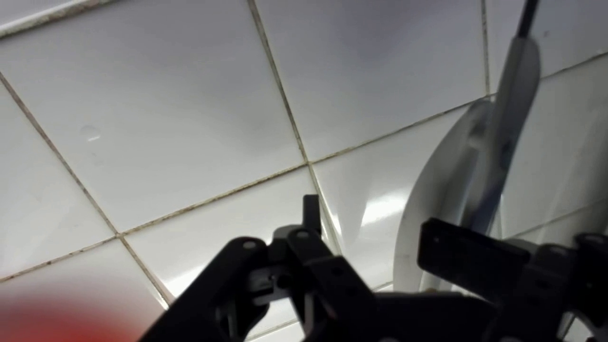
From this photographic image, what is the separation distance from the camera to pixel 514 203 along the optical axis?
0.241m

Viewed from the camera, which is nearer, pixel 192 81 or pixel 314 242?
pixel 314 242

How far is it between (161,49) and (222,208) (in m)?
0.088

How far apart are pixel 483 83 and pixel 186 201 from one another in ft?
0.585

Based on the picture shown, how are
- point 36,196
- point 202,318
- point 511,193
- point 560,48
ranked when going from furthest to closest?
1. point 511,193
2. point 560,48
3. point 36,196
4. point 202,318

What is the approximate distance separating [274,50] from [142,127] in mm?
74

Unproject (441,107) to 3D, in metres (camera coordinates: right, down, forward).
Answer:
(0.077, -0.037, 0.198)

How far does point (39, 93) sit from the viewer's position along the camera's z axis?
0.508ft

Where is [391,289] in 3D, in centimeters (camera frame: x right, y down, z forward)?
(6.2, 8.5, 25.4)

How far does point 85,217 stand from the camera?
18.4cm

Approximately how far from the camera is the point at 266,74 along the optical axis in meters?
0.171

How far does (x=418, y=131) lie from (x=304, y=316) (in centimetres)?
13.3

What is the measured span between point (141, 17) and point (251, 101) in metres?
0.059

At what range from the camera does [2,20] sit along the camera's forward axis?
14.1 centimetres

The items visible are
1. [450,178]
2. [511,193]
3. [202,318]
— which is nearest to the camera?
[202,318]

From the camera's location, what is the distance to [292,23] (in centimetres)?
16.3

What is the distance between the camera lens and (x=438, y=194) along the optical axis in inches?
6.13

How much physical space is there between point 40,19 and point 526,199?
0.292 metres

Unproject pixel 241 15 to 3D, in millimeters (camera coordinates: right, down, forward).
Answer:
(-30, -71, 158)

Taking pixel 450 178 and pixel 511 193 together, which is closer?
pixel 450 178

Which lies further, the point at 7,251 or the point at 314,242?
the point at 7,251

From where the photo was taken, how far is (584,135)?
8.98 inches

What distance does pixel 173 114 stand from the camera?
0.170 m
